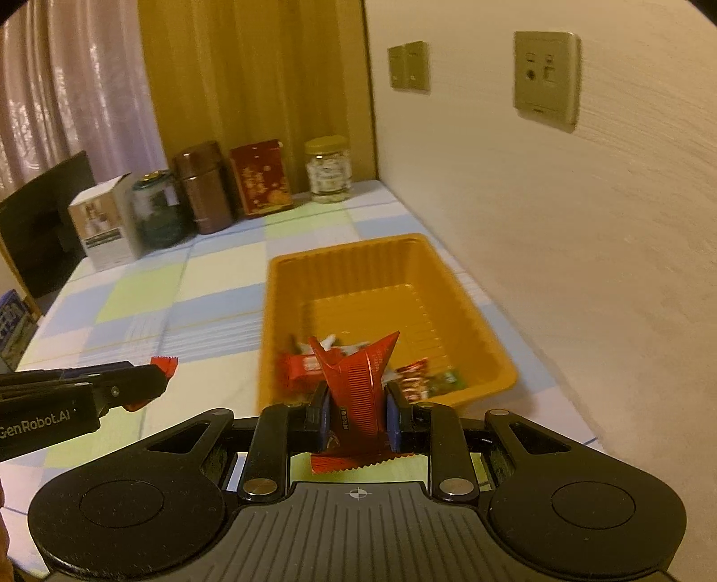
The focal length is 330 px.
**Question:** Where along the depth axis is the surface at x=594, y=87, counting from the camera?
[A] 168 millimeters [B] 67 millimeters [C] 106 millimeters [D] 266 millimeters
**Answer:** [A]

**Question:** Where along the depth axis is the surface at x=321, y=567, counting from the camera?
[A] 23 millimeters [B] 38 millimeters
**Answer:** [B]

**Question:** Where along the depth axis is the surface at x=455, y=66, counting from the camera?
[A] 75 millimeters [B] 338 millimeters [C] 205 millimeters [D] 124 millimeters
**Answer:** [B]

**Question:** Where along the depth axis is the surface at x=505, y=289, counting from the camera?
[A] 390 millimeters [B] 800 millimeters
**Answer:** [A]

**Question:** Where along the depth axis is the surface at x=427, y=411, counting from the camera?
[A] 51 millimeters [B] 91 millimeters
**Answer:** [B]

**Question:** Where along the depth axis is the surface at x=249, y=477, counting from the camera?
[A] 59 millimeters [B] 146 millimeters [C] 38 millimeters [D] 93 millimeters
**Answer:** [A]

**Question:** i need the depth for the surface at x=354, y=273
[A] 453 millimeters [B] 720 millimeters [C] 1142 millimeters [D] 1813 millimeters
**Answer:** [A]

